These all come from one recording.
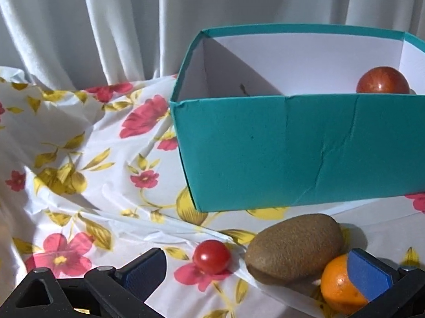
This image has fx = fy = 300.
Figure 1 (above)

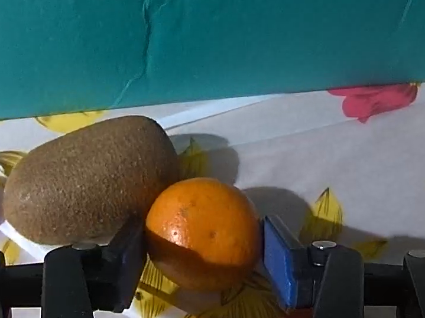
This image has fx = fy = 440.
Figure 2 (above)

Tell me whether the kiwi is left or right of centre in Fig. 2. left
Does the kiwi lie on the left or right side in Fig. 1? right
